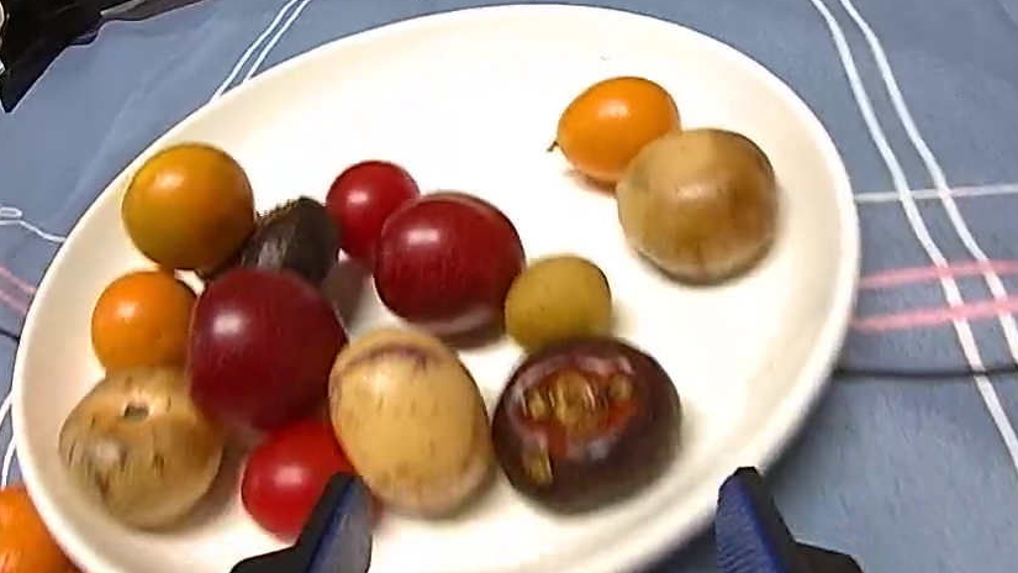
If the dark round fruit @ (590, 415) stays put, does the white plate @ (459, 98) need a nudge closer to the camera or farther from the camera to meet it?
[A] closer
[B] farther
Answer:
A
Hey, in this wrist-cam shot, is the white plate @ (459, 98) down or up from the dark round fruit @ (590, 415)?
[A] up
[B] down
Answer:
A
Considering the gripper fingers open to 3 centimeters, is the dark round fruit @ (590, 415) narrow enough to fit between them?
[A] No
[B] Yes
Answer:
A
